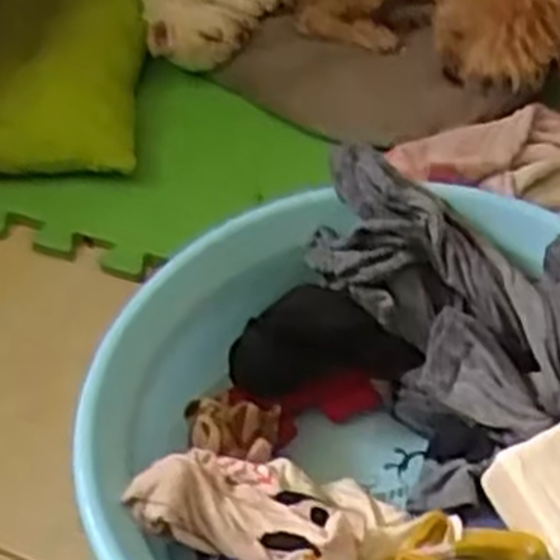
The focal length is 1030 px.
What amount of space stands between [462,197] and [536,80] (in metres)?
0.234

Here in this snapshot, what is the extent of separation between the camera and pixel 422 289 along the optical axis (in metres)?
0.643

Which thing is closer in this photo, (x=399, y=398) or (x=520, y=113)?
(x=399, y=398)

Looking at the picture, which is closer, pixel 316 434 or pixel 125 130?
pixel 316 434

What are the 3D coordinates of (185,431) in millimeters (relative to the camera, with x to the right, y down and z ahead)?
(-62, 99, 672)

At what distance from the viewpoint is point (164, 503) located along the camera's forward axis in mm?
530

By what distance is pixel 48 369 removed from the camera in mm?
752

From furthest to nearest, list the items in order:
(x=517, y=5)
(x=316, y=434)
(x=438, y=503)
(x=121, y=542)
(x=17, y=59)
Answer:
(x=17, y=59), (x=517, y=5), (x=316, y=434), (x=438, y=503), (x=121, y=542)

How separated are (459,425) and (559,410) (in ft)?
0.217

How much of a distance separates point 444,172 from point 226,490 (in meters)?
0.293

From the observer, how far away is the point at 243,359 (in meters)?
0.659

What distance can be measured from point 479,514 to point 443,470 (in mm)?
35

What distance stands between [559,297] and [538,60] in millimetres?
278

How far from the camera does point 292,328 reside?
0.652 meters

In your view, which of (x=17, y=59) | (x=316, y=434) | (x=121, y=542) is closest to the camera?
(x=121, y=542)

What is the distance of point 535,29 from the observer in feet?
2.671

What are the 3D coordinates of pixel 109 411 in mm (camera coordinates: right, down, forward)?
(-97, 75, 585)

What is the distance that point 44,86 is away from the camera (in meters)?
0.889

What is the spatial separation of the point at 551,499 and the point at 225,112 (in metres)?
0.503

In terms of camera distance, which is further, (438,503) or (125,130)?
(125,130)

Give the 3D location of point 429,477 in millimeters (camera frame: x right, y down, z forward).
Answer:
(92, 122, 628)

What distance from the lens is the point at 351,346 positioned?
65.9 centimetres

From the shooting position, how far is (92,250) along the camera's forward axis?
82.8cm
